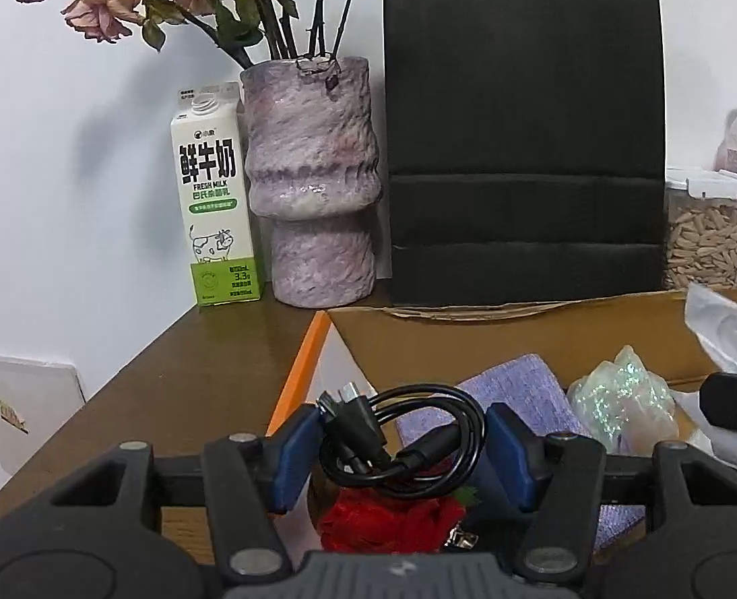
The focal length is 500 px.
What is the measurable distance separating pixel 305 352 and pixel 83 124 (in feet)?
1.900

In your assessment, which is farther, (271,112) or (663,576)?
(271,112)

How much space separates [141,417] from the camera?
0.336m

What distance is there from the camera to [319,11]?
0.385m

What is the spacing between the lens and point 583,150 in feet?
1.315

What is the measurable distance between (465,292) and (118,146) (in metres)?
0.496

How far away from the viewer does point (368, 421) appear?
0.473ft

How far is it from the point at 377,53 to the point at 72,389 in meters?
0.736

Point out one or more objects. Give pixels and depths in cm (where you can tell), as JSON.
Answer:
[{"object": "coiled black cable", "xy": [401, 438]}, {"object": "tall black paper bag", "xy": [522, 135], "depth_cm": 41.0}, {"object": "brown wooden table", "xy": [194, 371], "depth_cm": 39.7}, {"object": "milk carton", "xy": [216, 197], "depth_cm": 49.6}, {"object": "lilac cloth", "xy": [517, 385], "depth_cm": 27.9}, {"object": "shimmering crumpled wrapper", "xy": [623, 391], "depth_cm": 22.1}]

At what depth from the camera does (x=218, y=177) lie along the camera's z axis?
0.490 meters

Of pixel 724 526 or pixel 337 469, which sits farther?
pixel 337 469

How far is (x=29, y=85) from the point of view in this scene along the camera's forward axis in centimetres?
59.2

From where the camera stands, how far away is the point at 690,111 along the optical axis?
45.8cm

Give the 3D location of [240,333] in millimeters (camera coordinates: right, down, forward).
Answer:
(-120, 32, 464)

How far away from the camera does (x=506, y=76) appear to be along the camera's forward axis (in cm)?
39.6

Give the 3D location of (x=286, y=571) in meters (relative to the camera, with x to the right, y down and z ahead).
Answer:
(-0.011, 0.036, 0.059)

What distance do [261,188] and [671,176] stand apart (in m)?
0.399

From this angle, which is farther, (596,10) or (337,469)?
(596,10)
